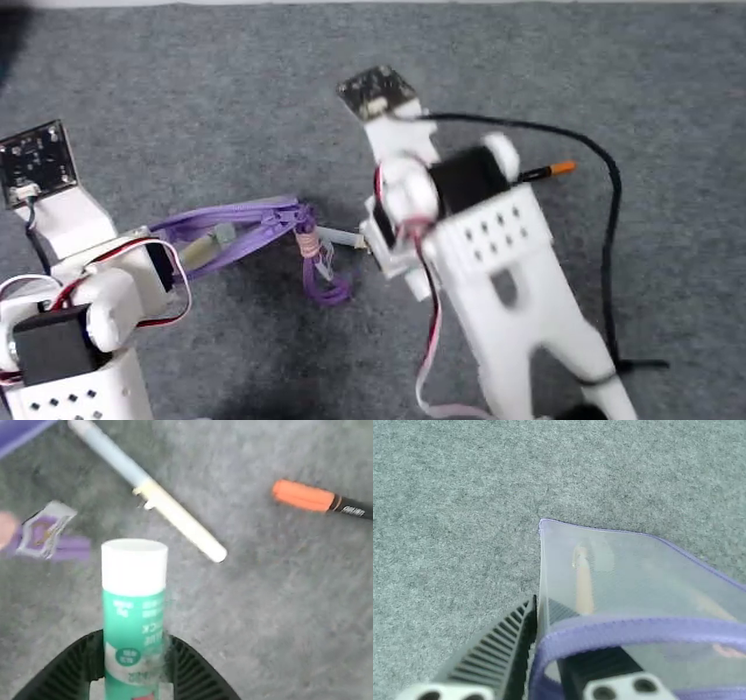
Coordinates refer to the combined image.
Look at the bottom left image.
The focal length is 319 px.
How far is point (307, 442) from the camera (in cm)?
23.1
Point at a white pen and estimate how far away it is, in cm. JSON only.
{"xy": [146, 489], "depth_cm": 22.7}
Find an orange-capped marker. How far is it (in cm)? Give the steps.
Pixel: (316, 498)
Edges: (320, 511), (325, 490)
Span in the image = sqrt((325 - 320)^2 + (511 - 490)^2) = 22 px
Actual span ≈ 1.5 cm
Distance from the camera = focal length * actual span / span in the image = 319 * 1.5 / 22 = 21.8 cm
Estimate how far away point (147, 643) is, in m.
0.10
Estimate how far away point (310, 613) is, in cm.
25.8
